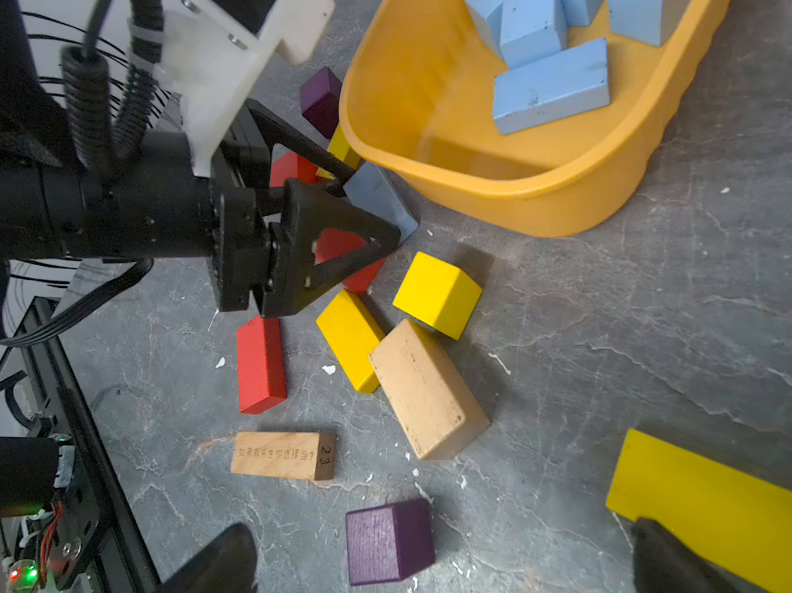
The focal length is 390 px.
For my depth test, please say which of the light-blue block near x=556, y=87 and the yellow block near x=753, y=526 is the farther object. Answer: the light-blue block
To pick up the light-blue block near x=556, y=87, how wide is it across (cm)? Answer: 3.3 cm
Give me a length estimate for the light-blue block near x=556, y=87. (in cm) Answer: 6.0 cm
